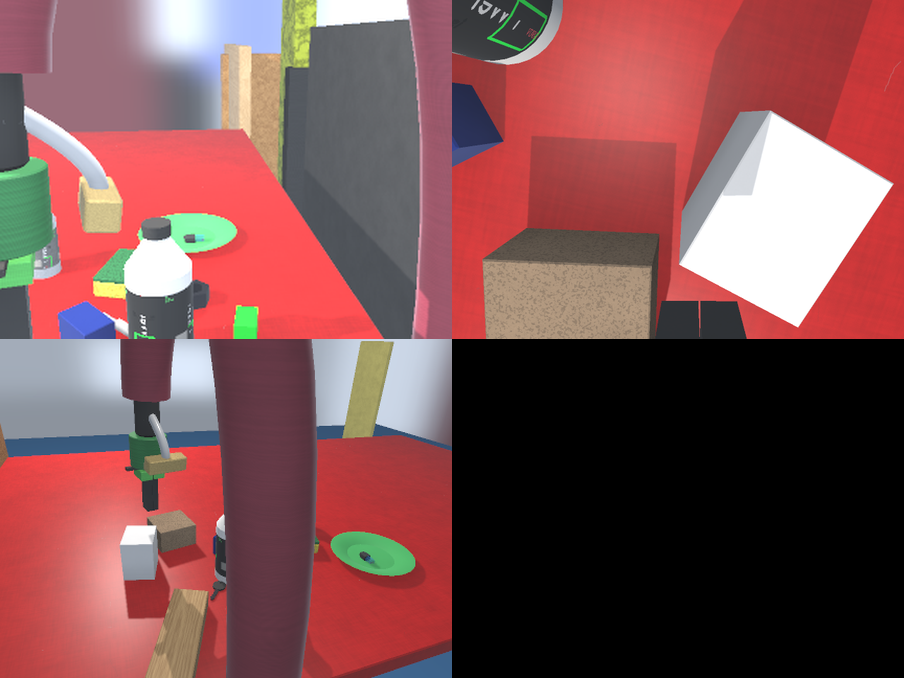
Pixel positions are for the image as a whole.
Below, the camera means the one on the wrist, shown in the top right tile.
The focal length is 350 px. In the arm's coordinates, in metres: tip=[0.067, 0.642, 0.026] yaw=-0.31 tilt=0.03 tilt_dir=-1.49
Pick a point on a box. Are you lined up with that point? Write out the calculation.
Box: at (572, 285)
Going straight down, the gripper lands at: (692, 221)
Error right in the picture ≈ -0.060 m
Error up in the picture ≈ -0.017 m
Picture right, in the arm's axes = (cos(yaw), sin(yaw)) = (cos(-0.31), sin(-0.31)) = (0.952, -0.305)
Picture up, in the arm's axes = (-sin(yaw), cos(yaw)) = (0.305, 0.952)
Move = error right * picture right + error up * picture up = -0.060 * (0.952, -0.305) + (-0.017) * (0.305, 0.952) = (-0.062, 0.002) m
Goal = tip + move = (0.067, 0.642) + (-0.062, 0.002) = (0.005, 0.644) m
Length of the move = sqrt((-0.062)^2 + 0.002^2) = 0.062 m
Lined up (within 0.02 m)? 0.062 >= 0.02, so no
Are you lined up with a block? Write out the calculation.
Block: at (776, 214)
Going straight down, the gripper lands at: (692, 221)
Error right in the picture ≈ 0.031 m
Error up in the picture ≈ 0.027 m
Picture right, in the arm's axes = (cos(yaw), sin(yaw)) = (cos(-0.31), sin(-0.31)) = (0.952, -0.305)
Picture up, in the arm's axes = (-sin(yaw), cos(yaw)) = (0.305, 0.952)
Move = error right * picture right + error up * picture up = 0.031 * (0.952, -0.305) + 0.027 * (0.305, 0.952) = (0.038, 0.016) m
Goal = tip + move = (0.067, 0.642) + (0.038, 0.016) = (0.105, 0.658) m
Length of the move = sqrt(0.038^2 + 0.016^2) = 0.041 m
Lined up (within 0.02 m)? 0.041 >= 0.02, so no
